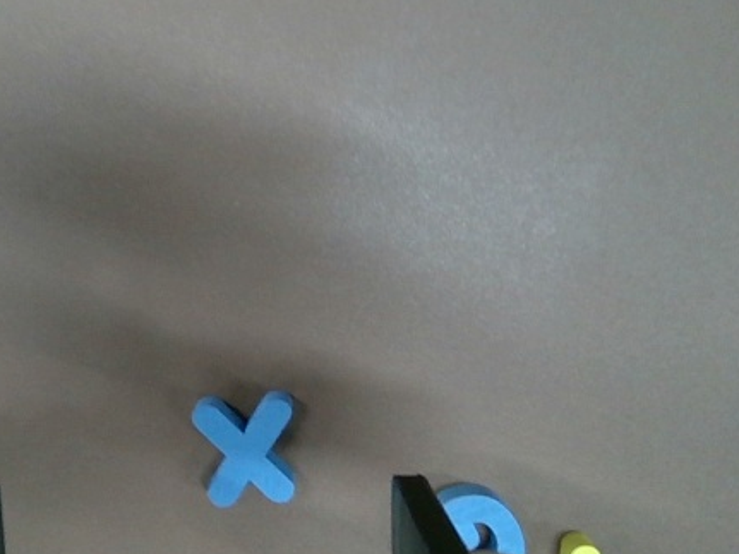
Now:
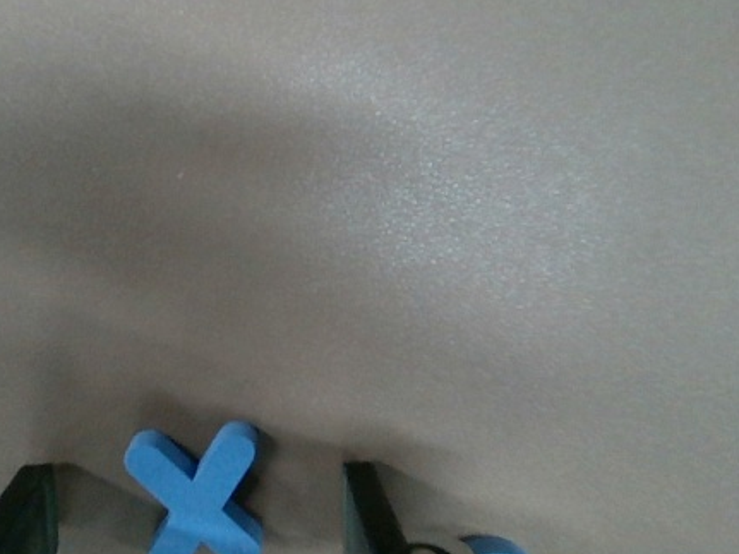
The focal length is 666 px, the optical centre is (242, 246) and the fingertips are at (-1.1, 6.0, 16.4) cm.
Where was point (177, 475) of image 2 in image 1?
[231, 429]
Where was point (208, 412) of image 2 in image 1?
[250, 375]
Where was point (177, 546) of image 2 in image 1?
[230, 483]
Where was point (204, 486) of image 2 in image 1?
[252, 439]
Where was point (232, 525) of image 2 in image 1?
[273, 469]
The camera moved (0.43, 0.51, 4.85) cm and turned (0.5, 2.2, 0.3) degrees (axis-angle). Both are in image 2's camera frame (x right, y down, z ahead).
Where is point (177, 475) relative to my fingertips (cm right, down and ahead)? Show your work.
In image 1: (231, 429)
Lens distortion: small
Without the rotation = (231, 429) rotated by (-0.5, -2.2, -0.3) degrees = (206, 436)
Disparity in y = 436 - 475 = -39 px
Pixels from centre = 436 - 246 = 190 px
Depth = (focal length × move down - pixels from centre × move ahead) / disparity = (666 × 0.51 - 190 × 4.85) / (-39) = (339.66 - 921.5) / (-39) = -581.84 / (-39) = 14.9 cm
Right of the camera = (x - centre x) × depth / focal length = (177 - 242) × 14.9 / 666 = -1.5 cm
Down from the camera = (y - centre y) × depth / focal length = (475 - 246) × 14.9 / 666 = 5.1 cm
Offset = (right, down, depth) - fingertips = (-1.5, 5.1, 14.9) - (-1.1, 6.0, 16.4) = (-0.4, -0.9, -1.5) cm
Between the fingers? yes
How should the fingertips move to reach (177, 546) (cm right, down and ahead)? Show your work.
In image 1: (230, 483)
Lens distortion: small
Without the rotation = (230, 483) rotated by (-0.5, -2.2, -0.3) degrees = (206, 490)
Disparity in y = 490 - 546 = -56 px
Pixels from centre = 490 - 246 = 244 px
Depth = (focal length × move down - pixels from centre × move ahead) / disparity = (666 × 0.51 - 244 × 4.85) / (-56) = (339.66 - 1183.4) / (-56) = -843.74 / (-56) = 15.1 cm
Right of the camera = (x - centre x) × depth / focal length = (177 - 242) × 15.1 / 666 = -1.5 cm
Down from the camera = (y - centre y) × depth / focal length = (546 - 246) × 15.1 / 666 = 6.8 cm
Offset = (right, down, depth) - fingertips = (-1.5, 6.8, 15.1) - (-1.1, 6.0, 16.4) = (-0.4, 0.8, -1.3) cm
Between the fingers? yes
